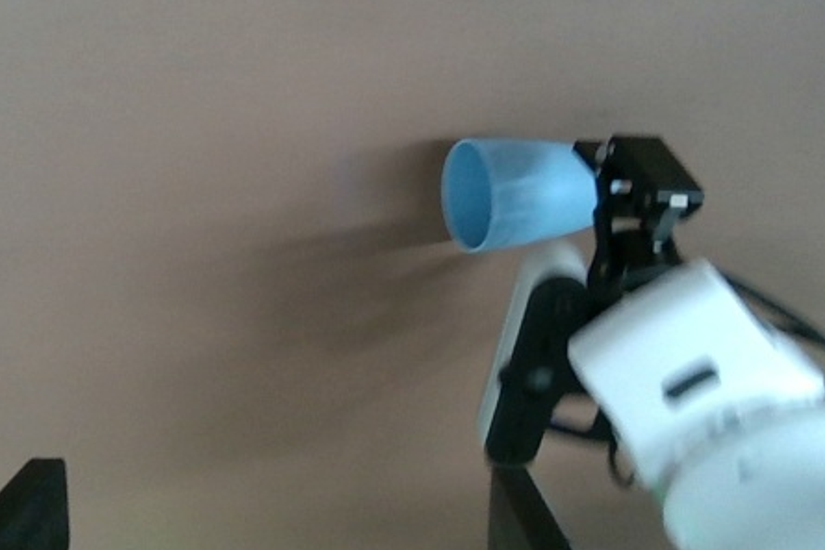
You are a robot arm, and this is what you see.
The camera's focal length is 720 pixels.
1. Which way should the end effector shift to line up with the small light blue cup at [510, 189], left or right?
right
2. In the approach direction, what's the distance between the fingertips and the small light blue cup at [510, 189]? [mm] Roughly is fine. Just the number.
319
